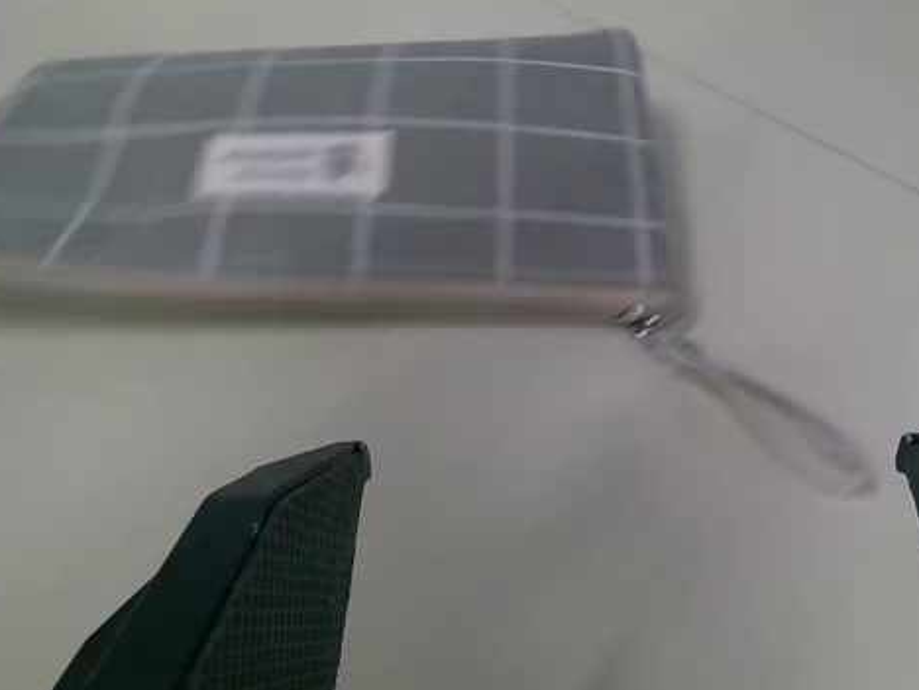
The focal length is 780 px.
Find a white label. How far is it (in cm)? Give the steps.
Pixel: (242, 166)
Edges: (199, 166), (389, 166)
Apparent size = 389 - 199 = 190 px
Real size: about 5.6 cm
Distance = focal length * real size / apparent size = 780 * 5.6 / 190 = 23.0 cm
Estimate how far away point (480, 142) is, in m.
0.240
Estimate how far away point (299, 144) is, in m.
0.234
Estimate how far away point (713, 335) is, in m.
0.219
